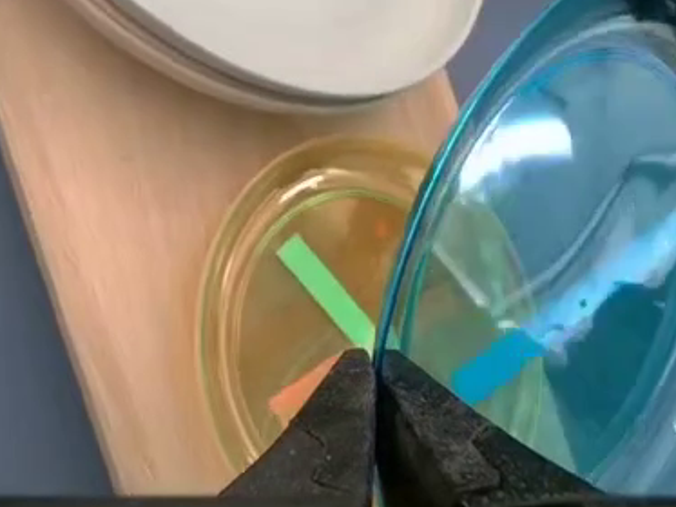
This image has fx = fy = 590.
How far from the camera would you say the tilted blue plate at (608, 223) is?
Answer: ~15.9 centimetres
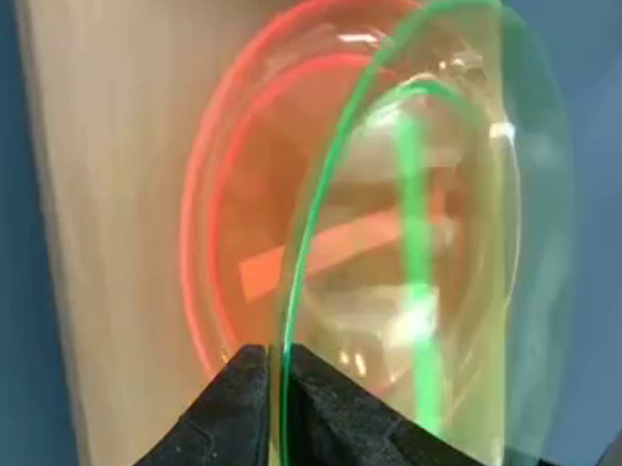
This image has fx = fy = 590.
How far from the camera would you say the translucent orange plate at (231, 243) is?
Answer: ~17.9 centimetres
